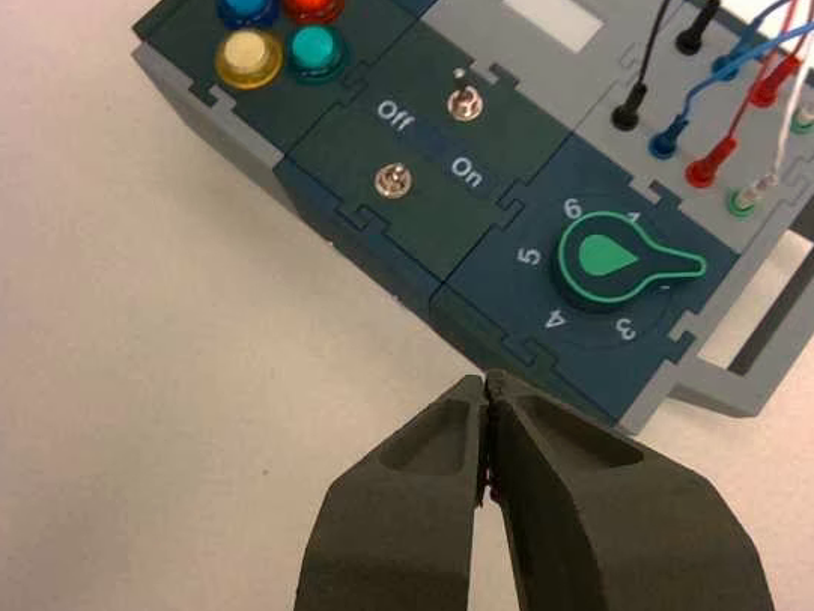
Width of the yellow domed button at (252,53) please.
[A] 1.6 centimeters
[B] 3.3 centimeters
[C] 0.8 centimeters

[B] 3.3 centimeters

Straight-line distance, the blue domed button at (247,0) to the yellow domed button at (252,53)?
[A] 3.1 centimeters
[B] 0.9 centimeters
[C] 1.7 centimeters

[A] 3.1 centimeters

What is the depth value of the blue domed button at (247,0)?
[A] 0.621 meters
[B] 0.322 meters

[B] 0.322 meters

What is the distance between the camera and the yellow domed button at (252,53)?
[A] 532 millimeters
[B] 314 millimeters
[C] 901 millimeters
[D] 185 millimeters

[B] 314 millimeters

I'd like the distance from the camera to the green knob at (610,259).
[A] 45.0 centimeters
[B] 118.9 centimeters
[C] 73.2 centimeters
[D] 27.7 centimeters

[D] 27.7 centimeters

